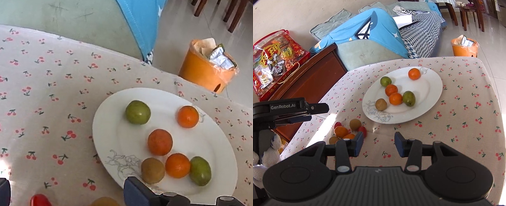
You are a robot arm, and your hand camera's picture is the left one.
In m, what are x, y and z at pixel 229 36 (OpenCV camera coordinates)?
(0.897, -0.564, 2.073)

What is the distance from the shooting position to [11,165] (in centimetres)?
24.1

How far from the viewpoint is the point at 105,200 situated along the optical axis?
0.750 feet

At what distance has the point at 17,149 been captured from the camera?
257mm

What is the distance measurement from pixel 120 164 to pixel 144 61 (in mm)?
256

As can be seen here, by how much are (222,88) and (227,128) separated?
506 mm

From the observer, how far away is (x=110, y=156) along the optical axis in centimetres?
28.2

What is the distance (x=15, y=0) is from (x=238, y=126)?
1.486 feet

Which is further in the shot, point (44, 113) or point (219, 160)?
point (219, 160)

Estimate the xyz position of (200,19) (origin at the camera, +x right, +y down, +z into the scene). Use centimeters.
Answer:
(65.7, -70.0, 210.1)

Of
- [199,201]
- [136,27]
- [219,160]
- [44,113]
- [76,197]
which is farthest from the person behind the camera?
[136,27]

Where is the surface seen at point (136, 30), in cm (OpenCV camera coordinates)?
(2.0, -12.0, 42.9)

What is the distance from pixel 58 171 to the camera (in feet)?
0.85

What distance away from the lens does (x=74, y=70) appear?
398 millimetres

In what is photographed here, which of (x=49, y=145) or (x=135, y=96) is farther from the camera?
(x=135, y=96)

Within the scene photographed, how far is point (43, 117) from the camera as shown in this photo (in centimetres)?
30.3

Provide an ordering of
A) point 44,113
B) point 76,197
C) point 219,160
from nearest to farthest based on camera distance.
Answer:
1. point 76,197
2. point 44,113
3. point 219,160

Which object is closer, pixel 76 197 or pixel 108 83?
pixel 76 197

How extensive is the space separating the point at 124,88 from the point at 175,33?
1346mm

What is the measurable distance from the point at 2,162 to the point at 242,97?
4.324ft

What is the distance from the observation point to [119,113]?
345mm

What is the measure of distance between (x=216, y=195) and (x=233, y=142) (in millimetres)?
134

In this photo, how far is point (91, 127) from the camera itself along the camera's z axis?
0.32 metres
